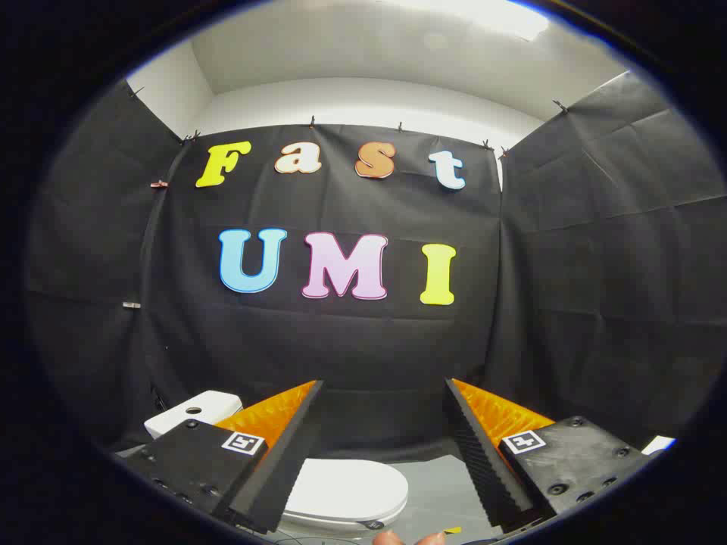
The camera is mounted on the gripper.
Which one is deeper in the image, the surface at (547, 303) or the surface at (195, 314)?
Between the surface at (195, 314) and the surface at (547, 303), the greater distance from the camera belongs to the surface at (195, 314).
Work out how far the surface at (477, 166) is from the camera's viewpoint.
The camera sees the surface at (477, 166) at a depth of 120.7 cm.
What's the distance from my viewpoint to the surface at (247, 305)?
Measured from the camera, the surface at (247, 305) is 99.3 cm away.
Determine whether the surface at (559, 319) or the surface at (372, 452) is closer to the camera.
Of the surface at (559, 319) and the surface at (372, 452), the one in front from the camera's view is the surface at (559, 319).
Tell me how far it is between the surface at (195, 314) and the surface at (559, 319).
The vector from the surface at (195, 314) to the surface at (559, 319) has a length of 155.7 cm.
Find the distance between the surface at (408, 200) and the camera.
Measured from the camera, the surface at (408, 200) is 115.7 cm away.
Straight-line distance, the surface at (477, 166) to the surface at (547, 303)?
The actual distance between the surface at (477, 166) and the surface at (547, 303) is close to 95.3 cm.
